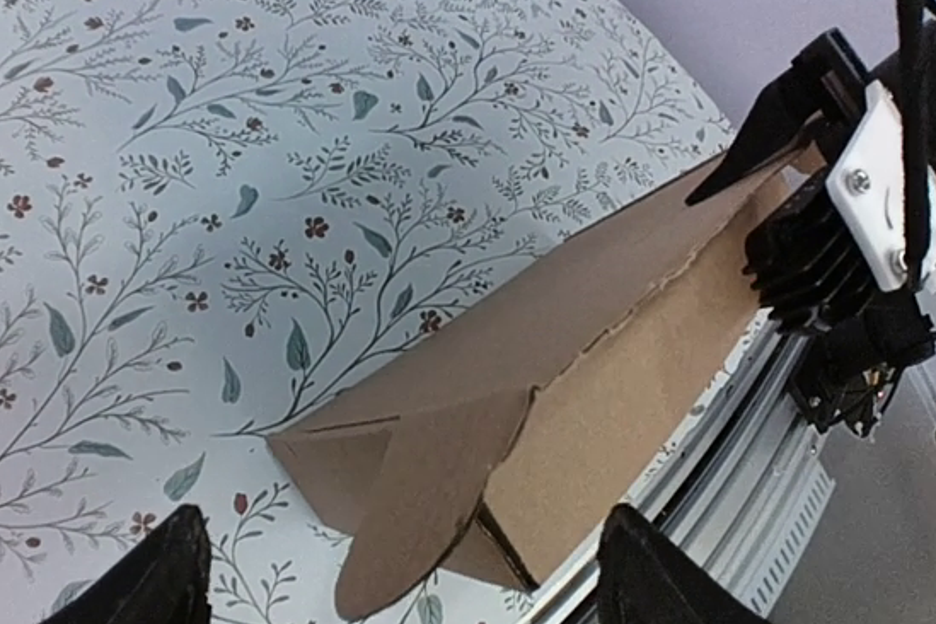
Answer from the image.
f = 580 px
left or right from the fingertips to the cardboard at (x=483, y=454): Right.
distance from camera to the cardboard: 4 inches.
